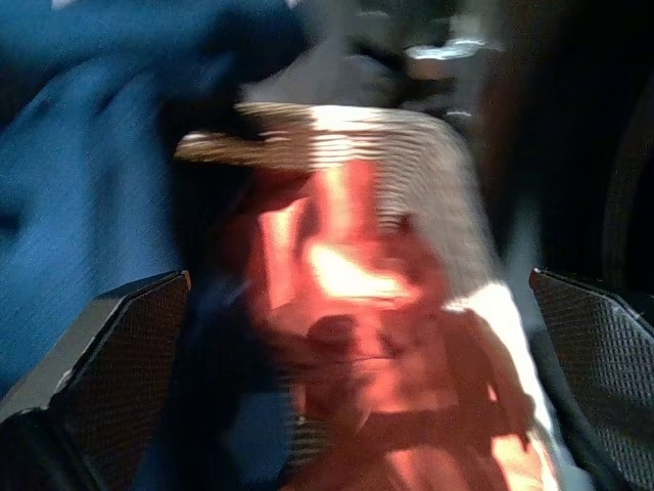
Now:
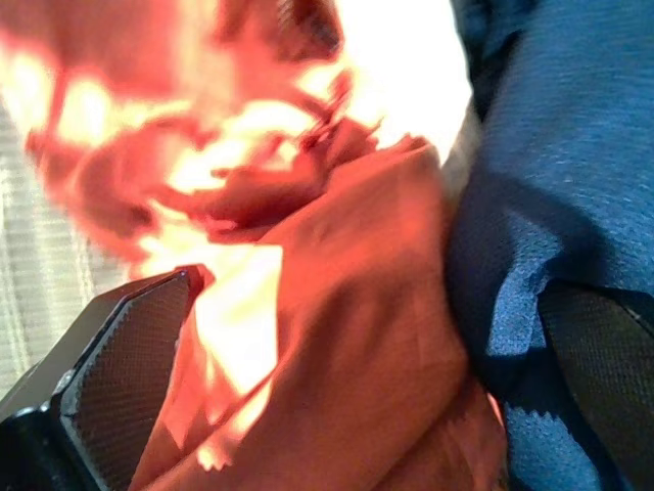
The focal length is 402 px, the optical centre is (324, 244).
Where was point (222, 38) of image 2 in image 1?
[362, 252]
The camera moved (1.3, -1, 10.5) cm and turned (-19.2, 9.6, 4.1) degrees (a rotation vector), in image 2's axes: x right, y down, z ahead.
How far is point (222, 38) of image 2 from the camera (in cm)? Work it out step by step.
Match in image 1: (362, 252)
Lens distortion: small
With the camera's turn undone = (362, 252) rotated by (19.2, -9.6, -4.1) degrees = (290, 112)
Parallax in y = 112 - 38 = 74 px
Pixels from centre = 112 - 244 = -132 px
Depth = (focal length * move down - pixels from centre * move ahead) / parallax = (402 * (-1) - (-132) * 10.5) / 74 = (-402 - (-1386)) / 74 = 984 / 74 = 13.3 cm
